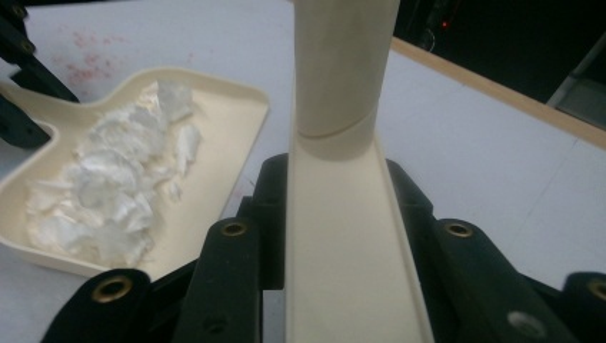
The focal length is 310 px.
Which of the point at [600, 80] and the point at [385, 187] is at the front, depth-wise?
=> the point at [385, 187]
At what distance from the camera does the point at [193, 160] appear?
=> 21.4 cm
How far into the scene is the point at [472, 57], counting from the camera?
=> 163.1 cm
